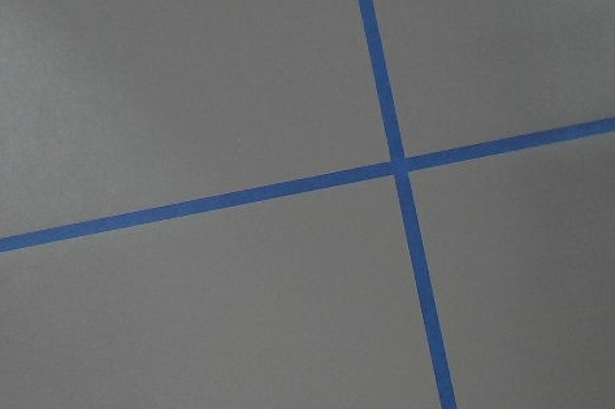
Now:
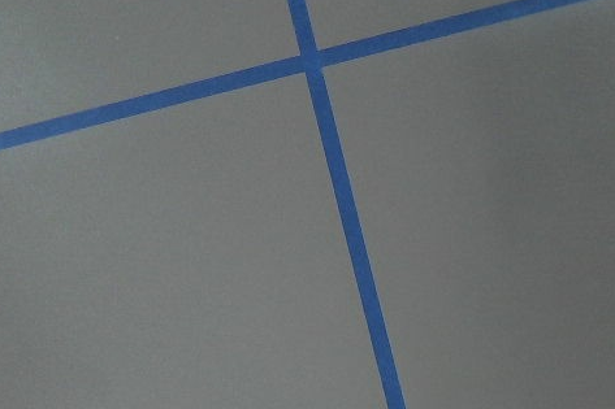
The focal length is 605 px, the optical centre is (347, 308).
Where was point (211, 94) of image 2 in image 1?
[313, 189]
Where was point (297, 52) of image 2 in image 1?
[387, 159]
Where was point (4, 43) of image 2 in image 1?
[145, 140]
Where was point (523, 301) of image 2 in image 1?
[577, 379]
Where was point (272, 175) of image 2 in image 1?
[361, 258]
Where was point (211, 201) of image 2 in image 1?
[307, 278]
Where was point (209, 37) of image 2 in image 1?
[315, 143]
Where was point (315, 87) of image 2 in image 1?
[401, 187]
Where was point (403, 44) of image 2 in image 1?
[477, 156]
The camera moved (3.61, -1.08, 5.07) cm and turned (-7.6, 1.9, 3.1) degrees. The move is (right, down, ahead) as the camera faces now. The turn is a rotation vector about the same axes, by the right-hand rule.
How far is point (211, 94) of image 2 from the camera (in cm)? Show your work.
Match in image 1: (313, 189)
Lens distortion: small
Corrected for the turn = (313, 189) rotated by (7.6, -1.9, -3.1) degrees = (282, 105)
Shift in x = 282 - 211 = 71 px
Pixels from centre = 282 - 347 = -65 px
Depth = (focal length · move right - pixels from centre · move ahead) / shift = (605 · 3.61 - (-65) · 5.07) / 71 = (2184.05 - (-329.55)) / 71 = 2513.6 / 71 = 35.4 cm
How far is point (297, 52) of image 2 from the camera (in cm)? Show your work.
Match in image 1: (387, 159)
Lens distortion: small
Corrected for the turn = (387, 159) rotated by (7.6, -1.9, -3.1) degrees = (357, 69)
Shift in x = 357 - 297 = 60 px
Pixels from centre = 357 - 347 = 10 px
Depth = (focal length · move right - pixels from centre · move ahead) / shift = (605 · 3.61 - 10 · 5.07) / 60 = (2184.05 - 50.7) / 60 = 2133.35 / 60 = 35.6 cm
